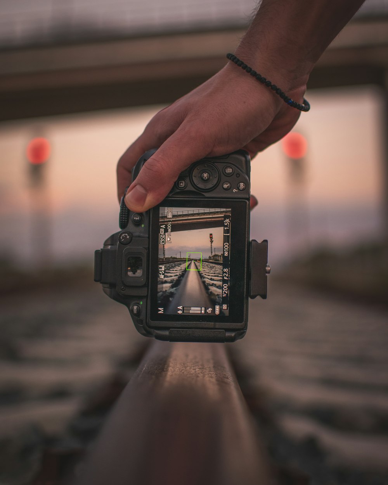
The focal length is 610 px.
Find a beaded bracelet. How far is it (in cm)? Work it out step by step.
Pixel: (269, 85)
Edge pixels: (226, 54), (308, 110)
Size in pixels = √((308 - 226)² + (110 - 54)²) = 99 px
Real size ≈ 6.5 cm
Distance = focal length × real size / size in pixels = 610 × 6.5 / 99 = 40.1 cm
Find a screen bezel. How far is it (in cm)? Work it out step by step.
Pixel: (234, 265)
Edge pixels: (192, 327), (222, 199)
Size in pixels = √((222 - 192)² + (327 - 199)²) = 131 px
Real size ≈ 8.7 cm
Distance = focal length × real size / size in pixels = 610 × 8.7 / 131 = 40.5 cm
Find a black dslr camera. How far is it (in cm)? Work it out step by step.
Pixel: (189, 256)
Edge pixels: (155, 337), (236, 151)
Size in pixels = √((236 - 155)² + (337 - 151)²) = 203 px
Real size ≈ 13.3 cm
Distance = focal length × real size / size in pixels = 610 × 13.3 / 203 = 40.0 cm
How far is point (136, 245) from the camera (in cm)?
40.5
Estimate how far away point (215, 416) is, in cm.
32.7
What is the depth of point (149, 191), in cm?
38.7
